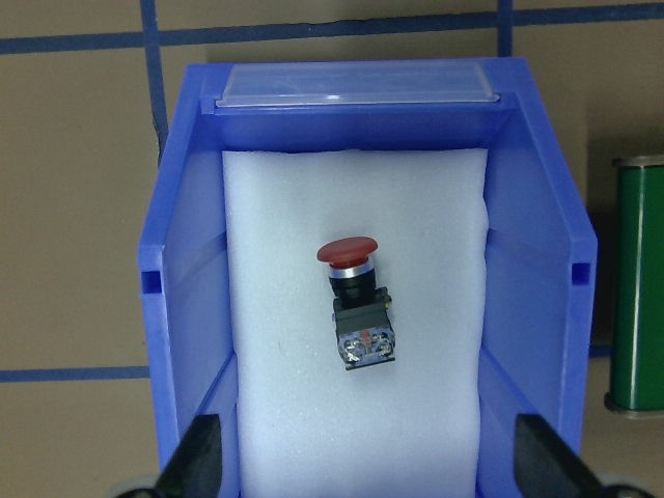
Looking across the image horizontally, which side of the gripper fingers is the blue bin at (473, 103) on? right
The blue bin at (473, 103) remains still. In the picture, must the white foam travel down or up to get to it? up
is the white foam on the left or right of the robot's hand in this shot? right
